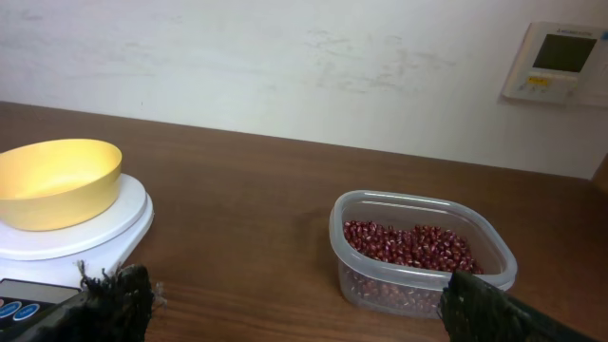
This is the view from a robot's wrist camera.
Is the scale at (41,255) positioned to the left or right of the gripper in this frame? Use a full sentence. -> To line up with the scale at (41,255), the gripper must shift left.
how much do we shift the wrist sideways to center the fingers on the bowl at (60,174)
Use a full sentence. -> I need to move sideways to line up with the bowl at (60,174), and the move is 274 mm to the left.
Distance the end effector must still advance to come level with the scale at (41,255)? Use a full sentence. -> Only counting the approach direction, the scale at (41,255) is forward of the fingertip plane by 139 mm.
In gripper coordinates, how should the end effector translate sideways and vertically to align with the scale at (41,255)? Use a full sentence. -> In the gripper's own frame, pointing the fingers straight at the scale at (41,255) calls for a shift of 229 mm to the left and 107 mm down.
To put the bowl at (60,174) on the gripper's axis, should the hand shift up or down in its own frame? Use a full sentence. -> To aim directly at the bowl at (60,174), the end effector must shift, in its own frame, down.
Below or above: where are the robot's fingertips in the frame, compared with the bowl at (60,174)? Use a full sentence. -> In the frame, the robot's fingertips are below the bowl at (60,174).
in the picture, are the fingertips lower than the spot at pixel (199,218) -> Yes.
